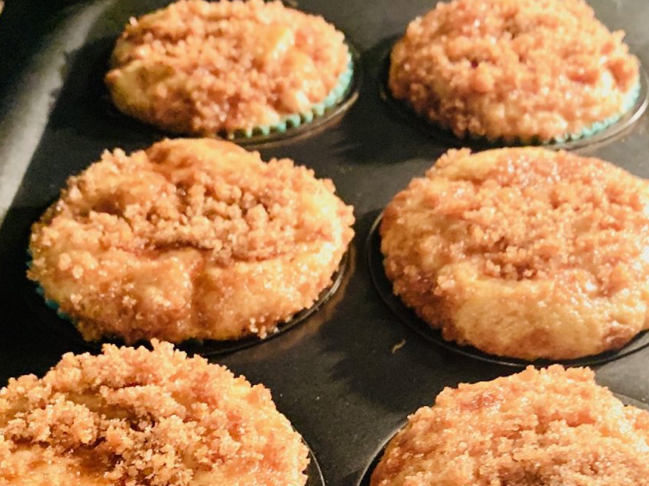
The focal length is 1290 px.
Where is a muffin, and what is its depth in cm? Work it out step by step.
Position in the image: (188, 244)
Endpoints: (31, 256), (351, 230)
Size in pixels = sqrt((351 - 31)^2 + (256 - 230)^2) = 321 px
Actual size: about 7.4 cm
Distance = focal length * actual size / size in pixels = 1290 * 7.4 / 321 = 29.7 cm
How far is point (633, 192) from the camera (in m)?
0.296
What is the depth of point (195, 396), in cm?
26.8
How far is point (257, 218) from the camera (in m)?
0.298
